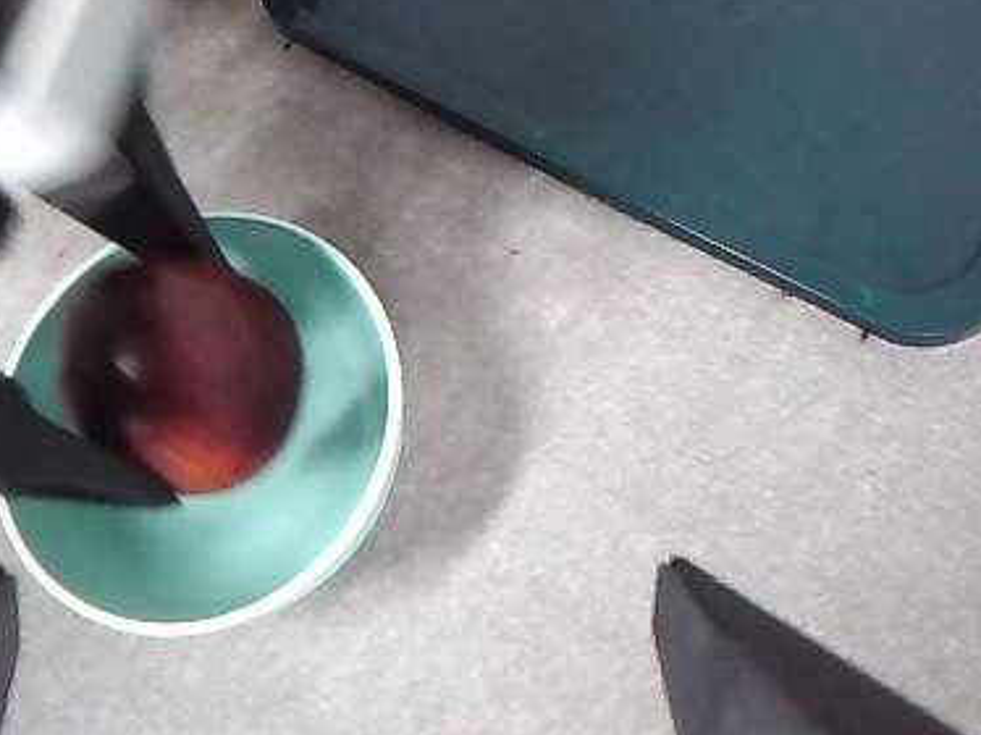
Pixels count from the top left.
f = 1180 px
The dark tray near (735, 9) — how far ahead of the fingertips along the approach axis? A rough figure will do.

roughly 28 cm

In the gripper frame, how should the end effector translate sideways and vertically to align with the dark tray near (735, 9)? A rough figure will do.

13 cm to the right / 3 cm up

